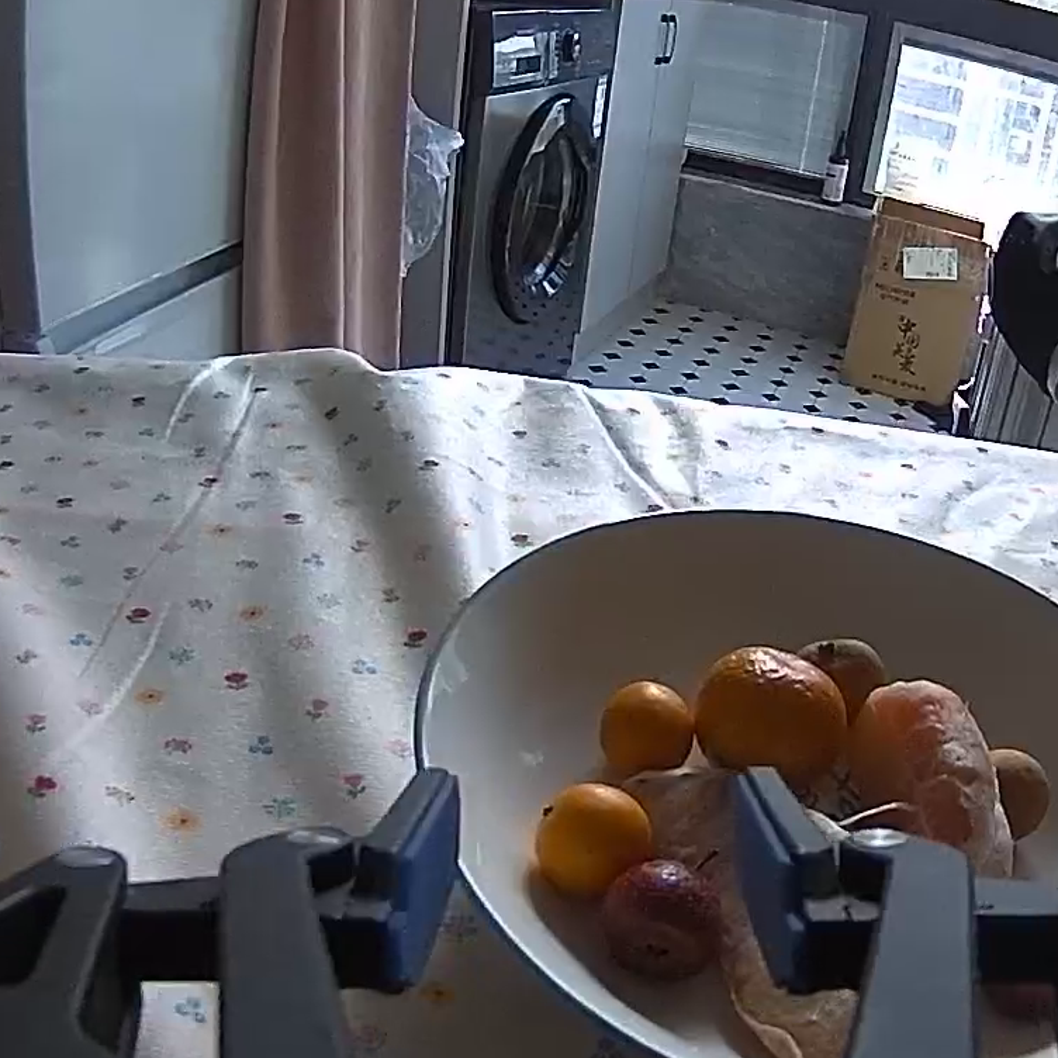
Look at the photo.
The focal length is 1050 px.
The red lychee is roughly 1 inch across.
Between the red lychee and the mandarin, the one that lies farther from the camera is the mandarin.
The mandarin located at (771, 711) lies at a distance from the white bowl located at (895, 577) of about 3 inches.
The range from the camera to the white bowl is 12 inches.
